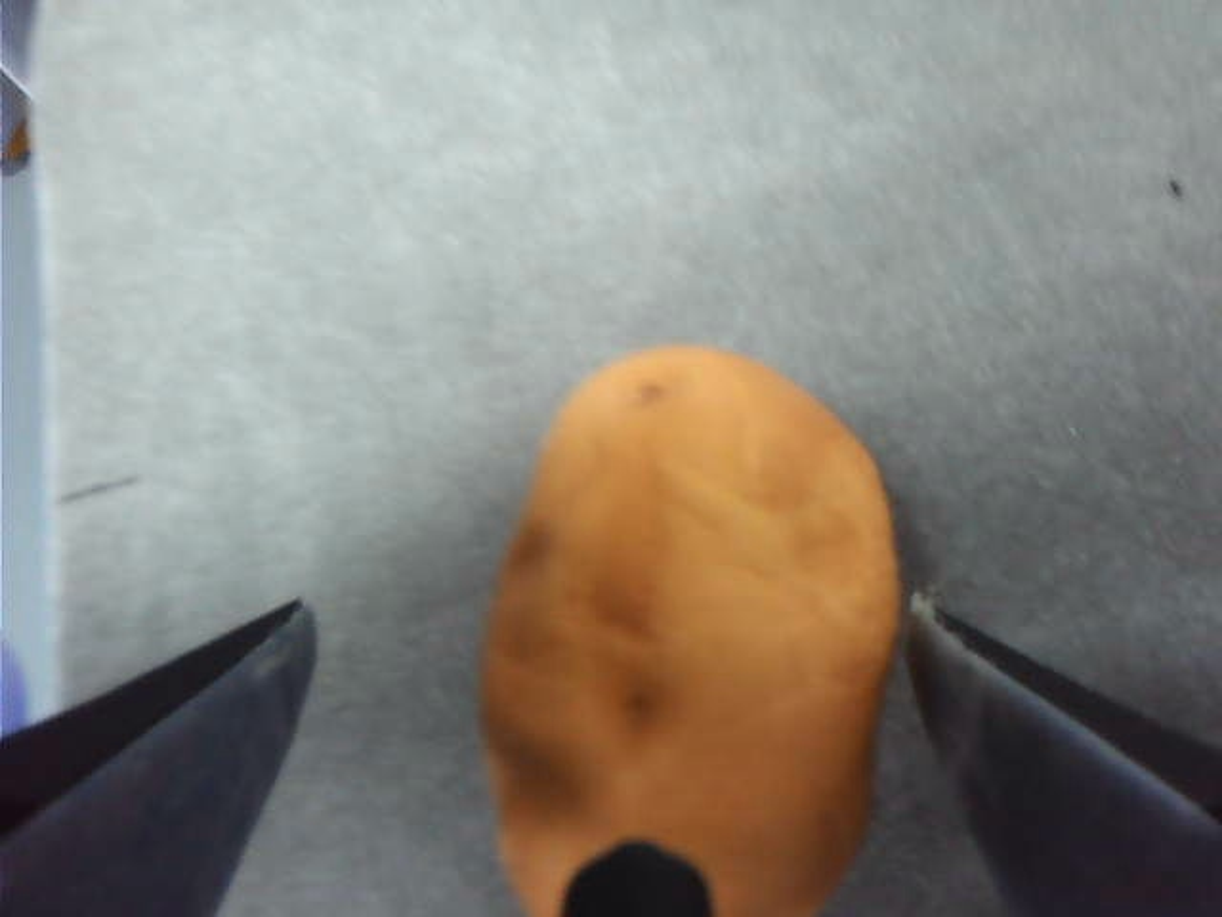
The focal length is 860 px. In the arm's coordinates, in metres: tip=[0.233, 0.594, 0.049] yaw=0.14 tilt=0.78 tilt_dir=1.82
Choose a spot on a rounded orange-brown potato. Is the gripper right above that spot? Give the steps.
Rounded orange-brown potato: at (697, 602)
Going straight down, the gripper lands at: (625, 621)
Error right in the picture ~ 0.012 m
Error up in the picture ~ -0.004 m
Picture right, in the arm's axes = (cos(yaw), sin(yaw)) = (cos(0.14), sin(0.14)) = (0.990, 0.140)
Picture up, in the arm's axes = (-sin(yaw), cos(yaw)) = (-0.140, 0.990)
Move = error right * picture right + error up * picture up = 0.012 * (0.990, 0.140) + (-0.004) * (-0.140, 0.990) = (0.012, -0.002) m
Goal = tip + move = (0.233, 0.594) + (0.012, -0.002) = (0.245, 0.592) m
Distance to move = sqrt(0.012**2 + (-0.002)**2) = 0.012 m
Lined up (within 0.02 m)? 0.012 < 0.02, so yes
